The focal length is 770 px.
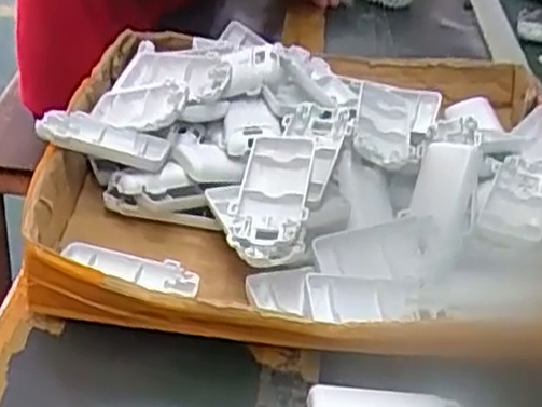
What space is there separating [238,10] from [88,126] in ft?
1.476

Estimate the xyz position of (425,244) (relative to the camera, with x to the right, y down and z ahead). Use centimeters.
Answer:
(10.7, 2.9, 53.9)

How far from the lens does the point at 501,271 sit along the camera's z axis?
0.531 meters

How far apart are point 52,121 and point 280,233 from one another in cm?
19.3

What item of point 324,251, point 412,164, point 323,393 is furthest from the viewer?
point 412,164

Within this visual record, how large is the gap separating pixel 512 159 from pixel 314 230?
18.2cm

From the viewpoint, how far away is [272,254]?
49.5cm

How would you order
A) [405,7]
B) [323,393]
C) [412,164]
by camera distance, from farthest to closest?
[405,7]
[412,164]
[323,393]

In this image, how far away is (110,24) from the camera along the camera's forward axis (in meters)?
0.836

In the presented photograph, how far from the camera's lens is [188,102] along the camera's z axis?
22.88 inches

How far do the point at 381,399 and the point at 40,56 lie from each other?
2.066 feet

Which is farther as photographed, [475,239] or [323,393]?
[475,239]

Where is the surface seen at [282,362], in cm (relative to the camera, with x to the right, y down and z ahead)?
(0.7, 10.0, 48.1)

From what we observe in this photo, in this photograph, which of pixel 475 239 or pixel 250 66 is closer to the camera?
pixel 475 239

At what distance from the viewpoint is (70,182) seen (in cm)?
55.8

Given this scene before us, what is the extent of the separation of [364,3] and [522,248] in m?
0.522

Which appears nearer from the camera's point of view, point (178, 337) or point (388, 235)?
point (178, 337)

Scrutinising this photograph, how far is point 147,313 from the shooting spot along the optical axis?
1.516ft

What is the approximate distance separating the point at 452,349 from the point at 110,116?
0.318 meters

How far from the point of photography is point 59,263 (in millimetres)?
451

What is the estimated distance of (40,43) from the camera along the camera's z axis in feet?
2.914

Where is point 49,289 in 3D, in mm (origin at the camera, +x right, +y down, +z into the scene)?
(-137, 53, 466)

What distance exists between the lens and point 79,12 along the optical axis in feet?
2.705
